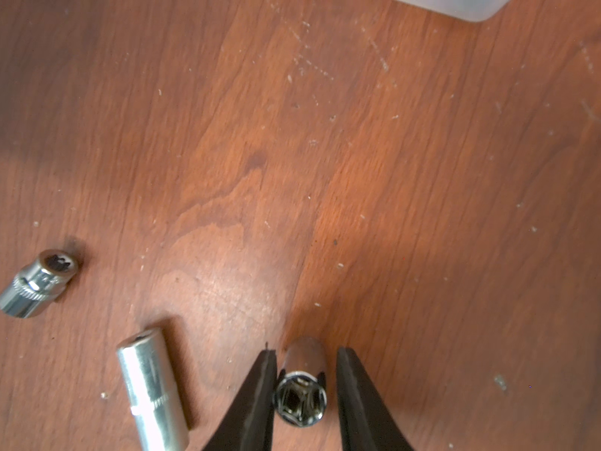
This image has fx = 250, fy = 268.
**Question:** What is the lateral distance, with direction, from the gripper tips to the short socket near column 38, row 282 in centimeters?
**Answer:** Measured left/right from the fingertips, the short socket near column 38, row 282 sits 11.5 cm to the left.

**Question:** in gripper-cam coordinates, is the long socket near column 153, row 390 an up move or a down move?
**Answer:** From the wrist cam's viewpoint, getting the tool on the long socket near column 153, row 390 means going down.

**Question:** Give the along-axis distance from the fingertip plane to the short socket near column 38, row 282. (in centimeters)
**Answer:** Along the gripper's pointing direction, the short socket near column 38, row 282 lies ahead of the fingertips by 2.1 cm.

